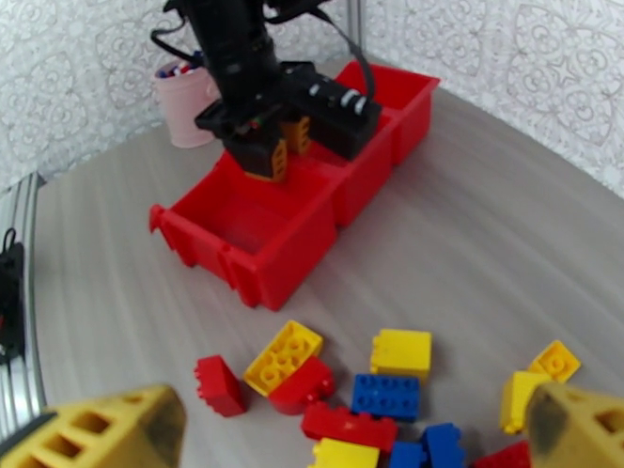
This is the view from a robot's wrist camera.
Q1. Is the yellow brick at (296, 342) positioned less than 20 inches from the arm's fingertips? (Y/N)
A1. Y.

Q2. How far ahead along the tool axis is the blue brick at (382, 396) from the TCP? Measure in inches. Number only.
A2. 4.6

Q3. Is the blue brick at (382, 396) left or right of the robot hand?
A3. right

